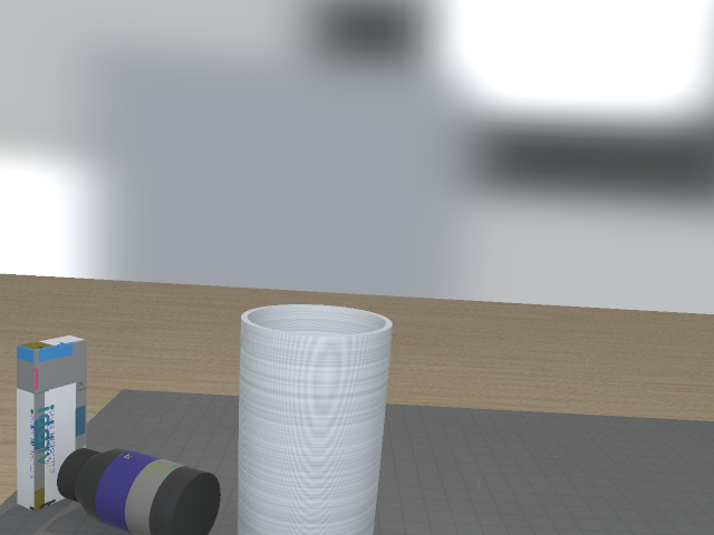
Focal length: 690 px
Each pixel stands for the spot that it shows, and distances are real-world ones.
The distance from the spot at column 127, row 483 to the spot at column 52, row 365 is 9 centimetres.
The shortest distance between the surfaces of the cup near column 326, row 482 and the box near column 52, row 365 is 11 centimetres.
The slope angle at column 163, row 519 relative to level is 83°.
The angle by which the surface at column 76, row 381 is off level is 90°.
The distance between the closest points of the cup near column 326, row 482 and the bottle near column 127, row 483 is 1 centimetre.
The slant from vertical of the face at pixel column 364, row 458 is 2°.
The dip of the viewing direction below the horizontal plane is 7°.
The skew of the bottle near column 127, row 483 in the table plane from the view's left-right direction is 25°.
